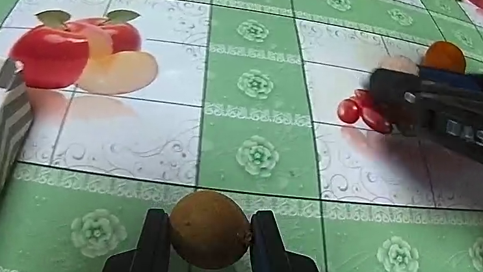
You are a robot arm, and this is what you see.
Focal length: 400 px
How far into the scene is the brown round fruit seen at (210, 233), counting from the camera? Tell me briefly.

0.11 meters from the camera.

